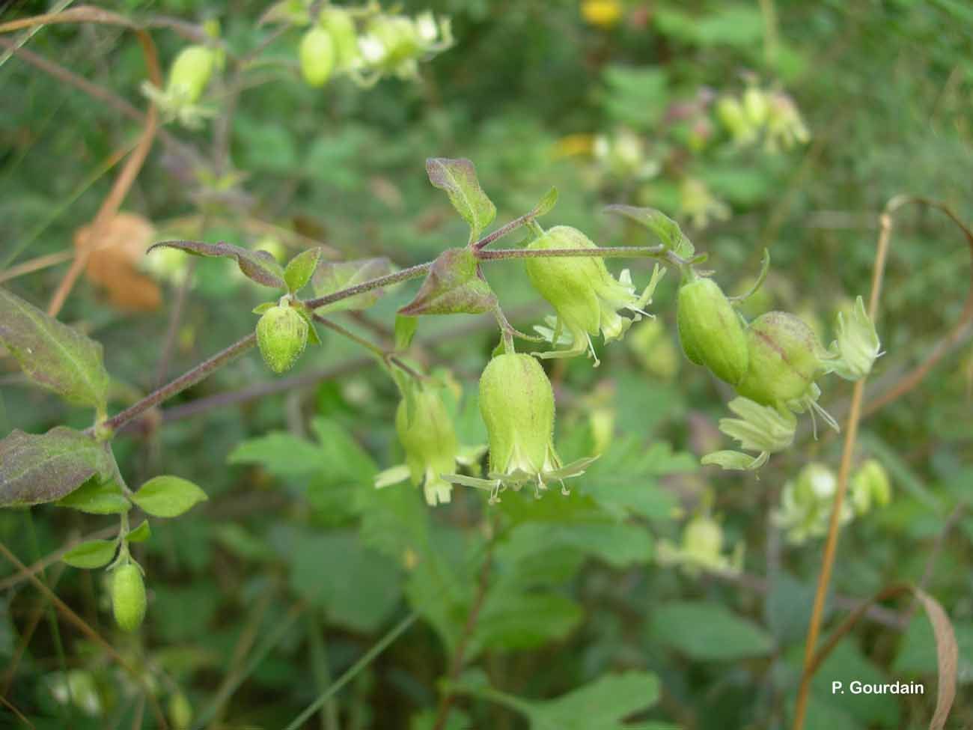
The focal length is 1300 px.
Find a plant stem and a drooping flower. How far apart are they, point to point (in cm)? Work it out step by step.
Plant stem: pixel (574, 252), depth ≈ 13.3 cm
Drooping flower: pixel (584, 293), depth ≈ 14.1 cm
Difference in the image plane ≈ 0.4 cm
Depth difference = 14.1 - 13.3 = 0.8 cm
Straight-line distance = √(difference in the image plane² + depth difference²) = √(0.4² + 0.8²) = 0.9 cm
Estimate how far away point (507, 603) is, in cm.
20.0
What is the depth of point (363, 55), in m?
0.21
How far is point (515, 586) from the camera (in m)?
0.20
